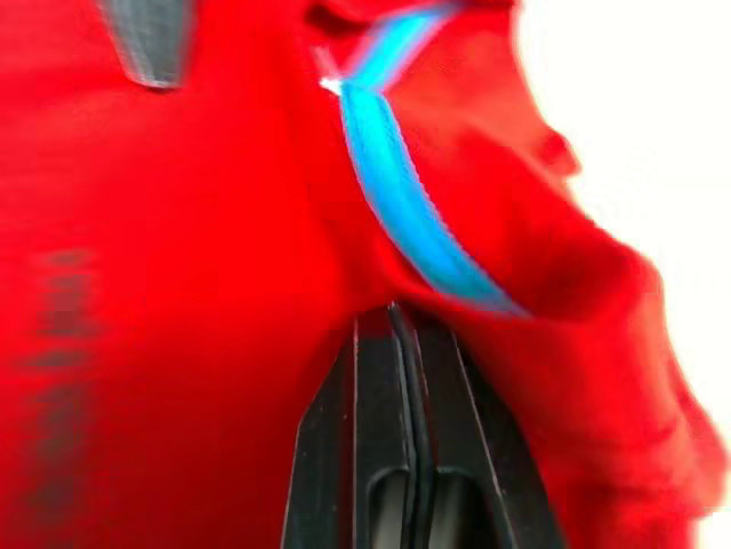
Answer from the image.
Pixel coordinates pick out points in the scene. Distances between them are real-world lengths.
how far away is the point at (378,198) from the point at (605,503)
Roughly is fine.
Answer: around 65mm
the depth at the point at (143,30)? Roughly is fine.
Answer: around 103mm
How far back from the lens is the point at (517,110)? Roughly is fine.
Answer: around 132mm
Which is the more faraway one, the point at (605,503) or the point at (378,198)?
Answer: the point at (378,198)
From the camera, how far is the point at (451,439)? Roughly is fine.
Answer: around 59mm
